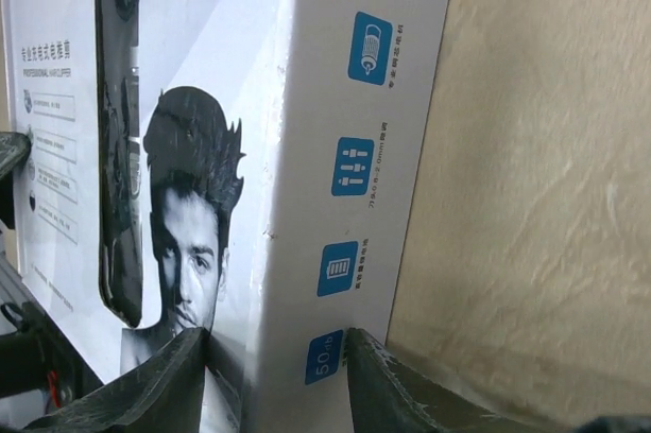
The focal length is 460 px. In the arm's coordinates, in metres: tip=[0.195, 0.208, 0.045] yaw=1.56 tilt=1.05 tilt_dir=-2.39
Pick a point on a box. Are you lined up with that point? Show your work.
Box: at (221, 117)
Going straight down, the gripper lands at: (357, 322)
Offset right in the picture ~ 0.004 m
Offset up in the picture ~ 0.067 m
Picture right, in the arm's axes = (cos(yaw), sin(yaw)) = (cos(1.56), sin(1.56)) = (0.011, 1.000)
Picture up, in the arm's axes = (-sin(yaw), cos(yaw)) = (-1.000, 0.011)
Move = offset right * picture right + offset up * picture up = 0.004 * (0.011, 1.000) + 0.067 * (-1.000, 0.011) = (-0.067, 0.005) m
New position = tip + move = (0.195, 0.208) + (-0.067, 0.005) = (0.128, 0.213) m
Distance to move = sqrt((-0.067)**2 + 0.005**2) = 0.067 m
Lined up (within 0.02 m)? 0.067 >= 0.02, so no
